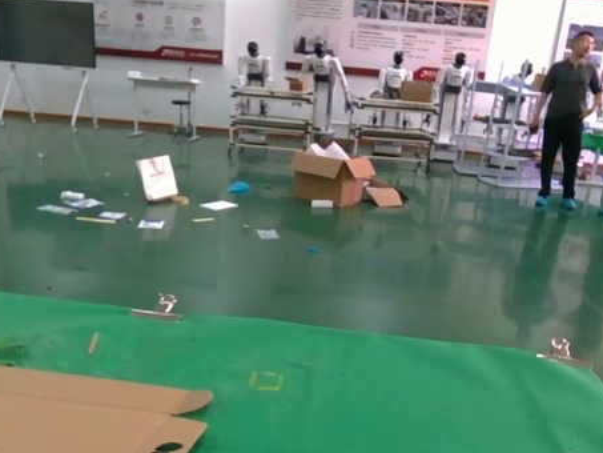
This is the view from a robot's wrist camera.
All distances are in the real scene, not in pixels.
How far are pixel (x=577, y=285) and pixel (x=152, y=64) from each other? Answer in a sentence.
The direct distance between pixel (x=577, y=285) and pixel (x=152, y=64) works out to 5.44 m.
How far are pixel (x=68, y=101) and pixel (x=68, y=337) from each other? Answer in a sentence.
The direct distance between pixel (x=68, y=101) and pixel (x=68, y=337) works out to 6.71 m.
How far are pixel (x=377, y=263) and pixel (x=514, y=295) from each other? Answer in a sentence.
The direct distance between pixel (x=377, y=263) and pixel (x=514, y=295) works out to 0.84 m.
How far does pixel (x=152, y=64) lie from the point of view of this shot? Answer in a sentence.
The estimated depth of pixel (x=152, y=64) from the camera is 6.48 m.
What's the depth to pixel (x=514, y=295)? Answer in a sentence.
The picture puts pixel (x=514, y=295) at a depth of 2.77 m.
